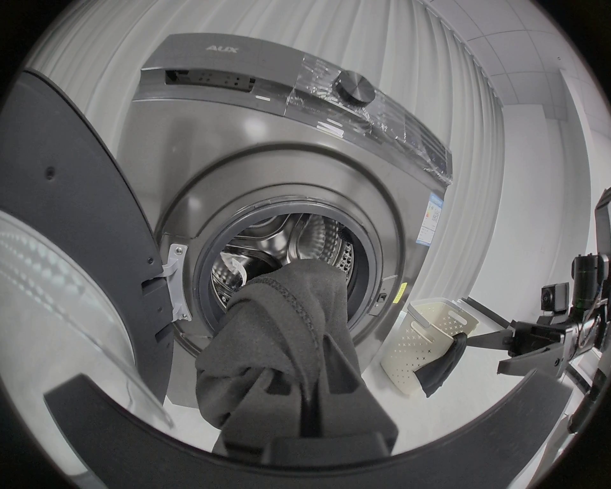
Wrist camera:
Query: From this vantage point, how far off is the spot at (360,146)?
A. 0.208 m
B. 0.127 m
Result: A
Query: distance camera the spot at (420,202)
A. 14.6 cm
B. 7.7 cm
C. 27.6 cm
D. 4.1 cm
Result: C
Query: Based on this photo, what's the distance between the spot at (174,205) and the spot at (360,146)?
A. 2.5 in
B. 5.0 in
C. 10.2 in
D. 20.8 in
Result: C
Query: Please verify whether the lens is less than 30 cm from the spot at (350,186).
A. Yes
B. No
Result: A
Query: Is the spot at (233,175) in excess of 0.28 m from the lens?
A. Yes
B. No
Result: B
